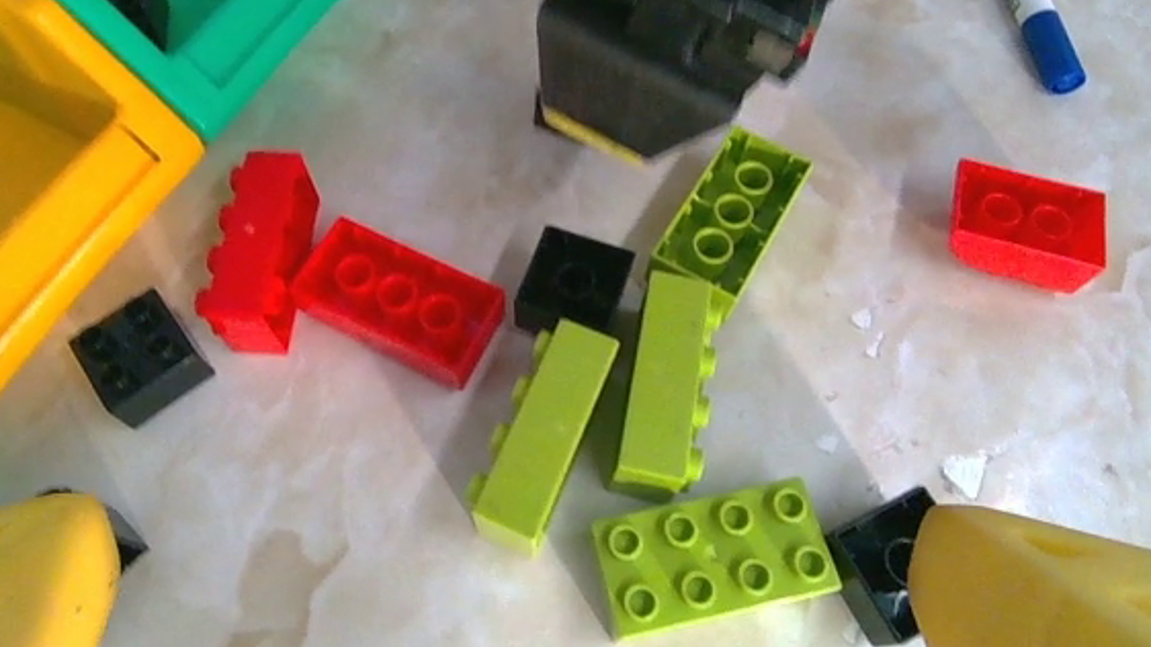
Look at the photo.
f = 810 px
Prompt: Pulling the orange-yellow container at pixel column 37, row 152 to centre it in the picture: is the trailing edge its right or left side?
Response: left

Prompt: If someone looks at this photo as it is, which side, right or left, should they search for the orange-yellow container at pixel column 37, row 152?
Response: left

